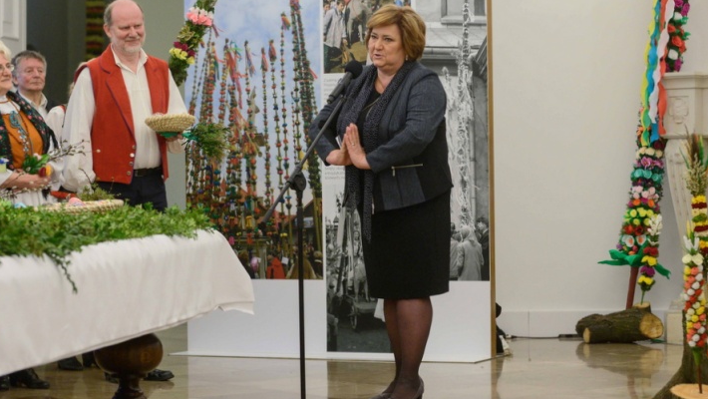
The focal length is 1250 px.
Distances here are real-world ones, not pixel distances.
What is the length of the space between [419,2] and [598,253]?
7.60 ft

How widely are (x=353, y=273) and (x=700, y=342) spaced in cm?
286

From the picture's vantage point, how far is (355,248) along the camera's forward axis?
6.60 m

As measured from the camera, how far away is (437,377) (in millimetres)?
5956

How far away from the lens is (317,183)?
664 cm

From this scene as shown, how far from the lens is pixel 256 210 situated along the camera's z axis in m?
6.74

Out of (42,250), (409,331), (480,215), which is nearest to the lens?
(42,250)

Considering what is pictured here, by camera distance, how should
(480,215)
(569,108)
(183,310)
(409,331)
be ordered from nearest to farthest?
1. (183,310)
2. (409,331)
3. (480,215)
4. (569,108)

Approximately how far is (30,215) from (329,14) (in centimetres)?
358

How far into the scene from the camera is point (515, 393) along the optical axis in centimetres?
548

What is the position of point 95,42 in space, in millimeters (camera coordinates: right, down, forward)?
(-2364, -1435, 11359)

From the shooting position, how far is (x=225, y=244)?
13.2 feet

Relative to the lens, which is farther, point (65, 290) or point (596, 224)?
point (596, 224)

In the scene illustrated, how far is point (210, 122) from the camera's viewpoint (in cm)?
669

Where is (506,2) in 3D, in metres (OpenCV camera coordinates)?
(0.98, -1.27, 8.06)

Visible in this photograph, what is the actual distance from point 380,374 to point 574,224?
2.42 m

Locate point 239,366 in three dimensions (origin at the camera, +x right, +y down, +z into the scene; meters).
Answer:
(-0.59, 0.86, 6.45)

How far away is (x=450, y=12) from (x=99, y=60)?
73.4 inches

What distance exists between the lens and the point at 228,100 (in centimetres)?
676

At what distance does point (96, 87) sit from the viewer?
584cm

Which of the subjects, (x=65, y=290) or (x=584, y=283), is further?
(x=584, y=283)

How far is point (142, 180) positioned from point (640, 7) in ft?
11.9

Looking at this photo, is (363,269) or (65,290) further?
(363,269)
